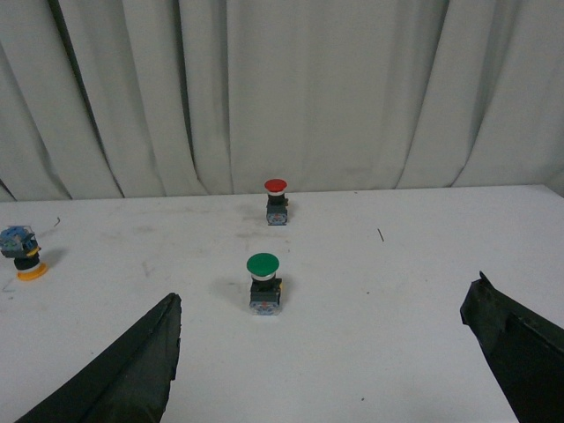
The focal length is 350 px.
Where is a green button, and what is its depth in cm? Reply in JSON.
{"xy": [263, 263], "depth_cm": 40.3}
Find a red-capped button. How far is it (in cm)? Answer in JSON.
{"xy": [275, 185], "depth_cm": 57.9}
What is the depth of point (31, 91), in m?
0.573
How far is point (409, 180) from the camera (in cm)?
69.6
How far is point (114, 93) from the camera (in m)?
0.579
